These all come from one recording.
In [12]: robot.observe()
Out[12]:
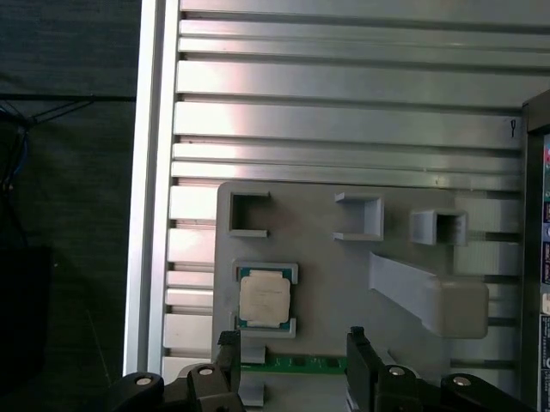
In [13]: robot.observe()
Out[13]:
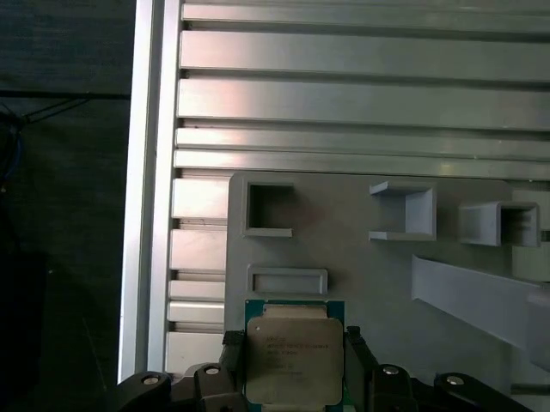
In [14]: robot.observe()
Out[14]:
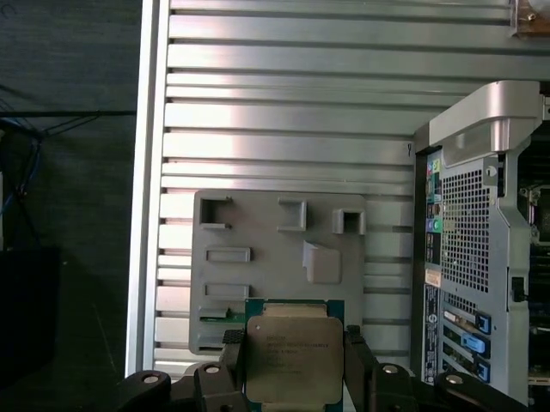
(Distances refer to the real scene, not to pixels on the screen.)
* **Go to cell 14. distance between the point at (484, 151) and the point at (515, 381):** 0.19 metres
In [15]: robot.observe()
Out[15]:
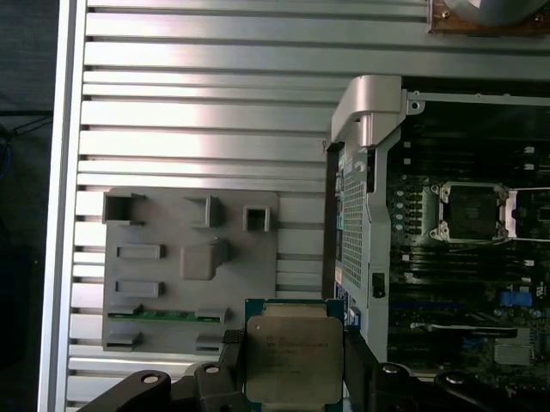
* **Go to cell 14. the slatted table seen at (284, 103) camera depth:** 0.45 metres
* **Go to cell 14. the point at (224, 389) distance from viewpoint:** 0.10 metres
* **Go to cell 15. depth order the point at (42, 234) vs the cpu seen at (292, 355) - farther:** The point at (42, 234)
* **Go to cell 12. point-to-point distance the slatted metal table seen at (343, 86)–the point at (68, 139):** 1.18 metres
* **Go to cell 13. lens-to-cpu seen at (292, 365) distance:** 0.15 metres
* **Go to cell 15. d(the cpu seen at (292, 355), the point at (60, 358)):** 0.43 metres
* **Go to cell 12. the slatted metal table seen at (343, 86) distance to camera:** 0.32 metres
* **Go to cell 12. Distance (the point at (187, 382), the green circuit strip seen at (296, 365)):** 0.21 metres
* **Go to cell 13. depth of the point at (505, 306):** 0.16 metres
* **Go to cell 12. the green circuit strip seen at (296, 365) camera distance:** 0.29 metres
